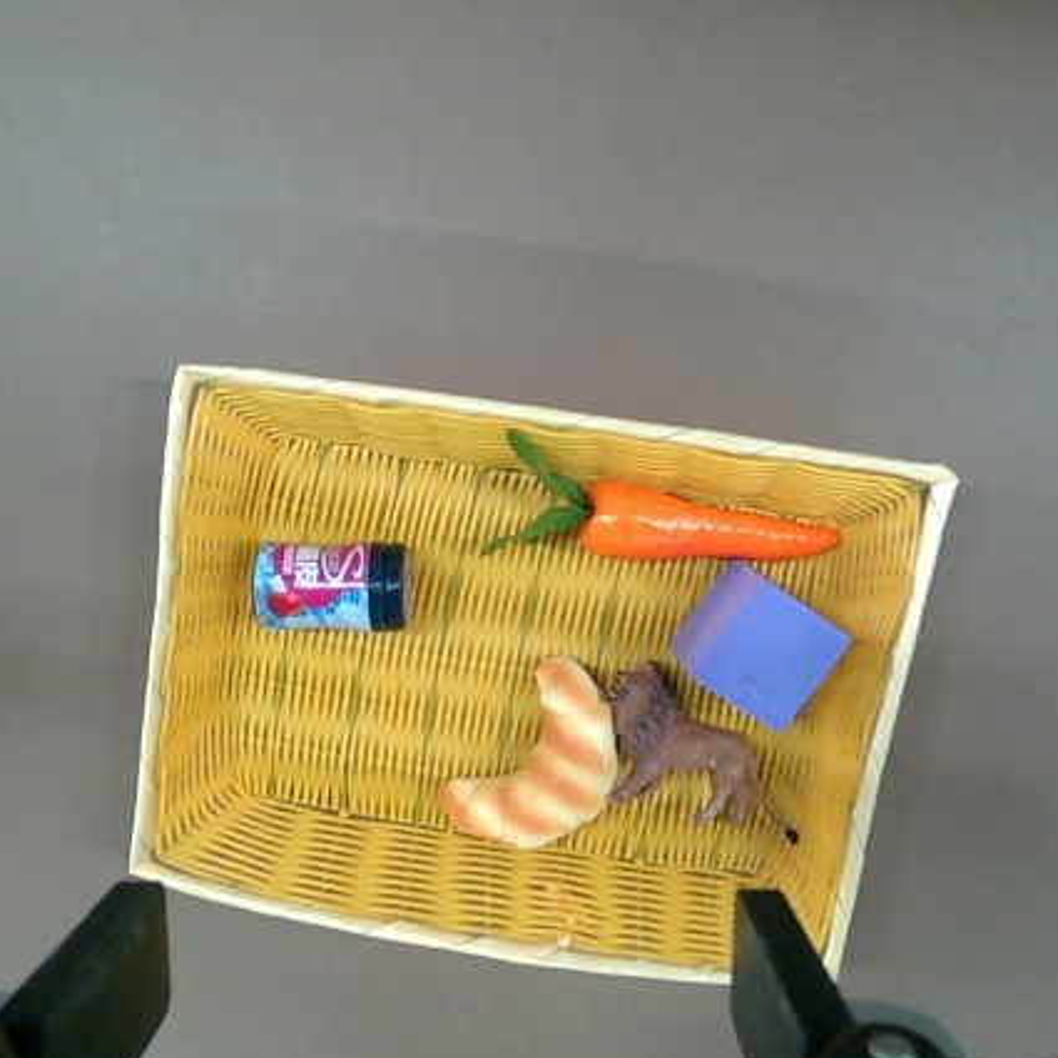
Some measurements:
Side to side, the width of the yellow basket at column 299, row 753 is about 37.9 cm.
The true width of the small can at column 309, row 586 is 4.4 cm.
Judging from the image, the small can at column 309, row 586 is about 8.1 cm long.
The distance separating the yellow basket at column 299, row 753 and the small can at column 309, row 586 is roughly 12.0 cm.
